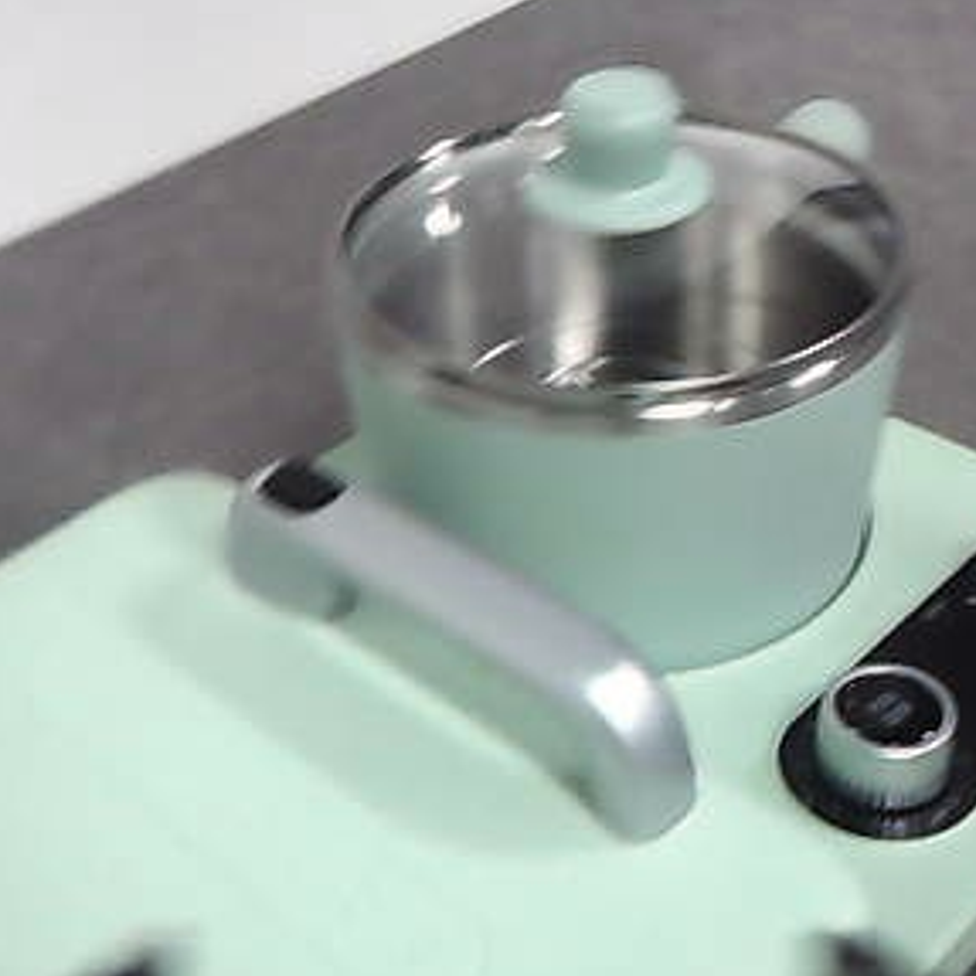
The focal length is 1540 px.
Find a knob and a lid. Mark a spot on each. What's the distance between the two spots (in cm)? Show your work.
Knob: pixel (889, 715), depth ~ 38.3 cm
Lid: pixel (630, 263), depth ~ 41.8 cm
Gap in the image plane ~ 13.5 cm
Depth gap = 41.8 - 38.3 = 3.5 cm
Distance = sqrt(gap in the image plane**2 + depth gap**2) = sqrt(13.5**2 + 3.5**2) = 13.9 cm
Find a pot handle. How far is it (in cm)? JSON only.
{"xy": [321, 545], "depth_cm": 37.4}
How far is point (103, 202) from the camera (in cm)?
78.1
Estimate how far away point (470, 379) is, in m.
0.380
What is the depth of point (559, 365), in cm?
44.6
